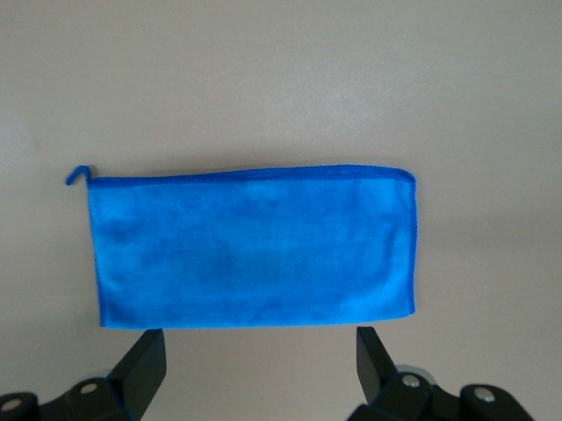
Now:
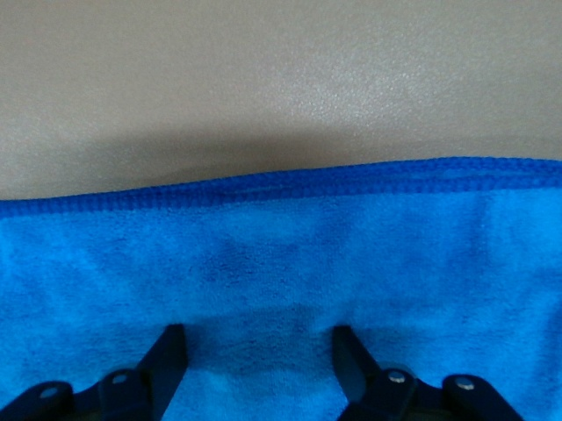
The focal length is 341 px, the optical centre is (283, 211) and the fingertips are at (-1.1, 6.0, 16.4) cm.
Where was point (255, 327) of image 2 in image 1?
[257, 239]
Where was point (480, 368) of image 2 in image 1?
[360, 259]
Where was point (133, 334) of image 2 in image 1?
[197, 242]
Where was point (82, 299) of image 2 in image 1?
[175, 225]
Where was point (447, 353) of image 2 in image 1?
[345, 252]
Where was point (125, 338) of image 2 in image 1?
[193, 244]
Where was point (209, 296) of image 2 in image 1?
[236, 223]
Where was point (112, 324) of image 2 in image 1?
[188, 238]
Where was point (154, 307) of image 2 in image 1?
[209, 229]
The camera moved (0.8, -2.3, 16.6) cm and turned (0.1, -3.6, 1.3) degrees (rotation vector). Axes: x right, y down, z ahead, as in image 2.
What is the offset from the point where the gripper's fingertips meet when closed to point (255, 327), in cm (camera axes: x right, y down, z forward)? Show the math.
In image 1: (257, 239)
Lens distortion: small
With the camera's turn undone = (257, 239) rotated by (-0.1, 3.6, -1.3) degrees = (279, 240)
Disparity in y = 240 - 327 = -87 px
Pixels from centre = 240 - 211 = 29 px
Depth = (focal length · move down - pixels from centre · move ahead) / disparity = (341 · (-2.3) - 29 · 16.6) / (-87) = (-784.3 - 481.4) / (-87) = -1265.7 / (-87) = 14.5 cm
Right of the camera = (x - centre x) · depth / focal length = (255 - 283) · 14.5 / 341 = -1.2 cm
Down from the camera = (y - centre y) · depth / focal length = (327 - 211) · 14.5 / 341 = 4.9 cm
From the fingertips = (right, down, depth) - fingertips = (-1.2, 4.9, 14.5) - (-1.1, 6.0, 16.4) = (-0.1, -1.1, -1.9) cm
Between the fingers? maybe
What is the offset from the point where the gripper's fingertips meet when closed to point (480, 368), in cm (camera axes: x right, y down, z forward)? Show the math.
In image 1: (360, 259)
Lens distortion: small
With the camera's turn undone = (360, 259) rotated by (-0.1, 3.6, -1.3) degrees = (384, 258)
Disparity in y = 258 - 368 = -110 px
Pixels from centre = 258 - 211 = 47 px
Depth = (focal length · move down - pixels from centre · move ahead) / disparity = (341 · (-2.3) - 47 · 16.6) / (-110) = (-784.3 - 780.2) / (-110) = -1564.5 / (-110) = 14.2 cm
Right of the camera = (x - centre x) · depth / focal length = (480 - 283) · 14.2 / 341 = 8.2 cm
Down from the camera = (y - centre y) · depth / focal length = (368 - 211) · 14.2 / 341 = 6.5 cm
From the fingertips = (right, down, depth) - fingertips = (8.2, 6.5, 14.2) - (-1.1, 6.0, 16.4) = (9.3, 0.5, -2.2) cm
Between the fingers? no
